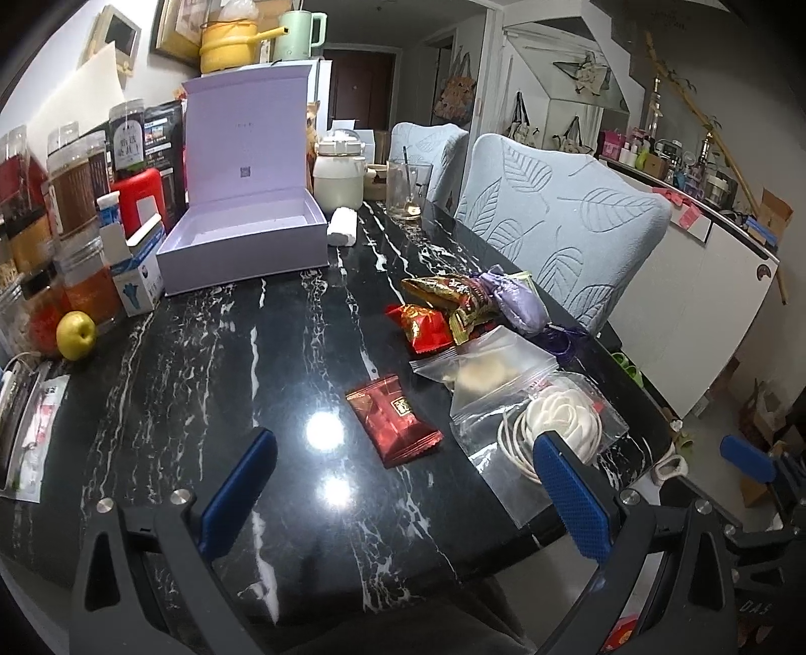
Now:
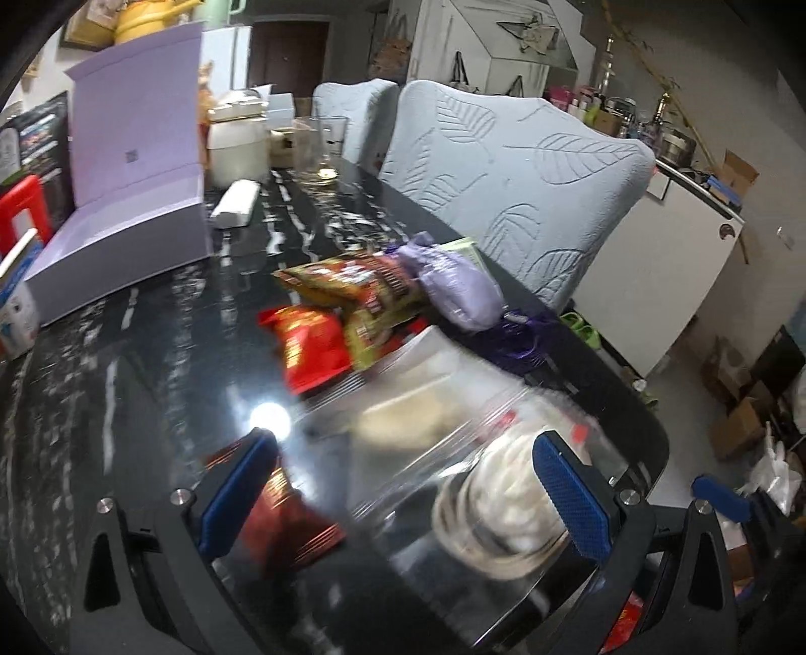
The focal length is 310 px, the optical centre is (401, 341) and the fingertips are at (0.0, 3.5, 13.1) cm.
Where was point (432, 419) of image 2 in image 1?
[499, 377]
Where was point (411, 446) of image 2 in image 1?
[485, 390]
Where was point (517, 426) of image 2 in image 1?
[551, 388]
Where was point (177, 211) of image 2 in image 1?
[308, 227]
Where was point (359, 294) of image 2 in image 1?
[460, 299]
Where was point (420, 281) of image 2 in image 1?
[495, 297]
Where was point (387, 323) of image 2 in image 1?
[474, 319]
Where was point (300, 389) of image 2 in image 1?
[419, 351]
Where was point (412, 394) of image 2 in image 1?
[487, 362]
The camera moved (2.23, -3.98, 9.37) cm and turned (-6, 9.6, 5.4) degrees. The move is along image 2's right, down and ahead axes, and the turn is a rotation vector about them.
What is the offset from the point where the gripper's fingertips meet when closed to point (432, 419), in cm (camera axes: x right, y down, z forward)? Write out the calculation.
In image 1: (499, 377)
Lens distortion: small
With the camera's turn undone = (499, 377) rotated by (6, -9.6, -5.4) degrees = (445, 337)
Shift in y = 337 − 419 = -82 px
Pixels from centre = 337 − 341 = -4 px
Depth = (focal length × move down − pixels from centre × move ahead) ÷ shift = (310 × (-3.98) − (-4) × 9.37) ÷ (-82) = (-1233.8 − (-37.48)) ÷ (-82) = -1196.32 ÷ (-82) = 14.6 cm
Right of the camera ≈ 1.5 cm
Down from the camera ≈ 3.8 cm
From the fingertips = (right, down, depth) − fingertips = (1.5, 3.8, 14.6) − (0.0, 3.5, 13.1) = (1.5, 0.3, 1.5) cm
Would the fingertips close on that exact spot? maybe
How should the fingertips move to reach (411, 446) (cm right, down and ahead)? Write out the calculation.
In image 1: (485, 390)
Lens distortion: small
With the camera's turn undone = (485, 390) rotated by (6, -9.6, -5.4) degrees = (433, 351)
Shift in y = 351 − 446 = -95 px
Pixels from centre = 351 − 341 = 10 px
Depth = (focal length × move down − pixels from centre × move ahead) ÷ shift = (310 × (-3.98) − 10 × 9.37) ÷ (-95) = (-1233.8 − 93.7) ÷ (-95) = -1327.5 ÷ (-95) = 14.0 cm
Right of the camera ≈ 0.5 cm
Down from the camera ≈ 4.9 cm
From the fingertips = (right, down, depth) − fingertips = (0.5, 4.9, 14.0) − (0.0, 3.5, 13.1) = (0.5, 1.4, 0.9) cm
Would the fingertips close on that exact spot? maybe
